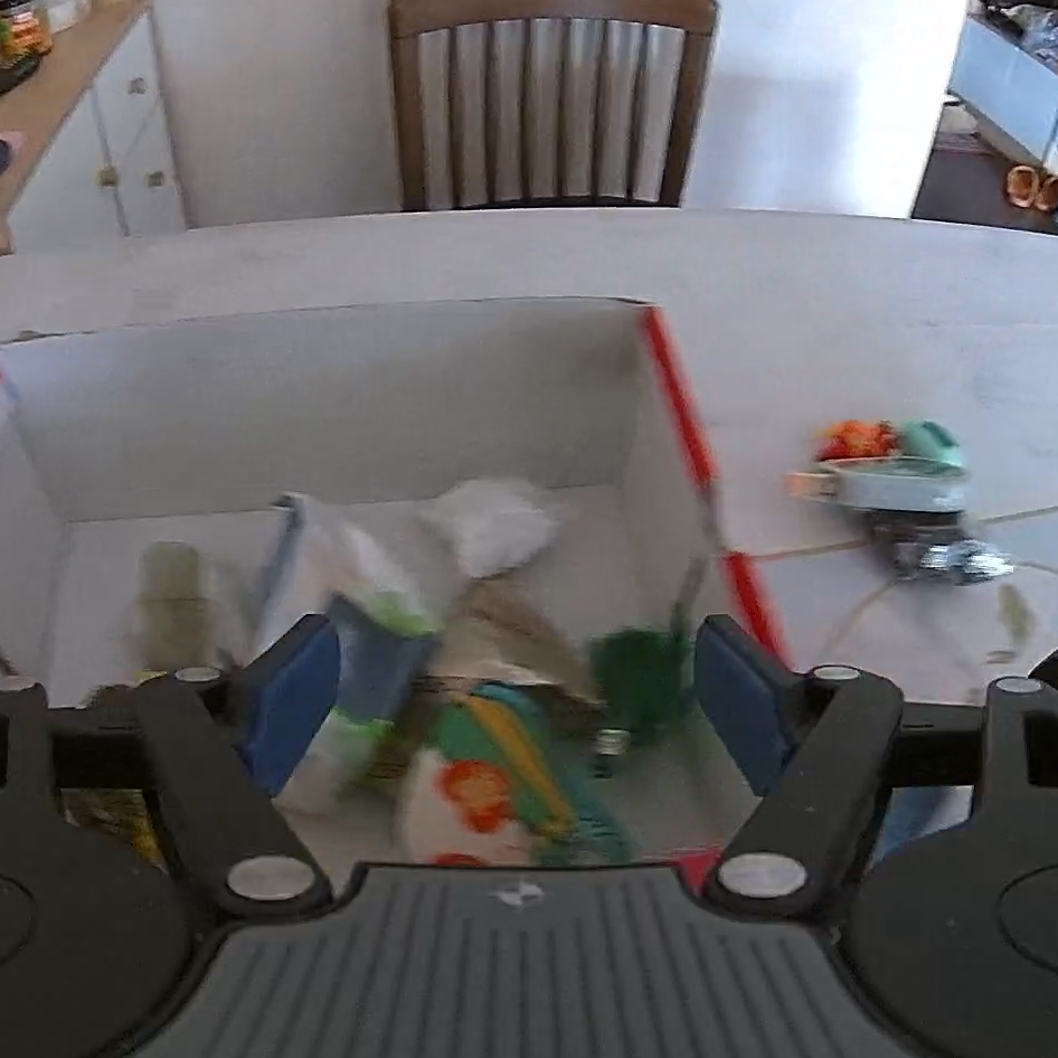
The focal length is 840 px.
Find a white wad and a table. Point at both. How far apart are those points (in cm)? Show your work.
White wad: pixel (494, 526), depth ≈ 35.5 cm
Table: pixel (863, 280), depth ≈ 54.7 cm
Difference in the image plane ≈ 29.2 cm
Depth difference = 54.7 - 35.5 = 19.2 cm
Distance = √(difference in the image plane² + depth difference²) = √(29.2² + 19.2²) = 34.9 cm
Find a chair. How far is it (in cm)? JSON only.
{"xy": [550, 78], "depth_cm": 111.7}
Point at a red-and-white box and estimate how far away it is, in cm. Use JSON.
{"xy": [327, 414], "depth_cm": 35.0}
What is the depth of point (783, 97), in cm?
125.9
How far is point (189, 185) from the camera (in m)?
1.178
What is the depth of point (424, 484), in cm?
38.4
